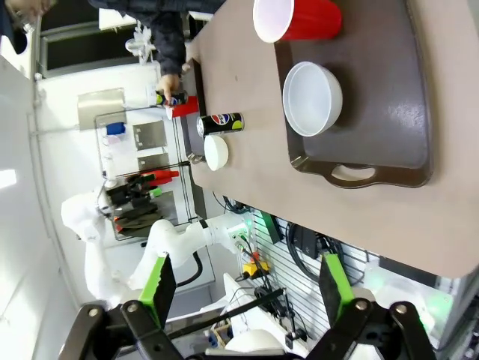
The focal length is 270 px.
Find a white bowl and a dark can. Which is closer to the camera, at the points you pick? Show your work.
White bowl: pixel (311, 90), depth ~ 42.4 cm
Dark can: pixel (221, 123), depth ~ 67.2 cm
Comparison: 42.4 < 67.2
Closer to the camera: white bowl
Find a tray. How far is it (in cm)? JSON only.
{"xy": [379, 133], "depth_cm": 34.3}
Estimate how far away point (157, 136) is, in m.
4.263
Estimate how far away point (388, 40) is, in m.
0.285
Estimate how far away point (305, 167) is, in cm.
48.5
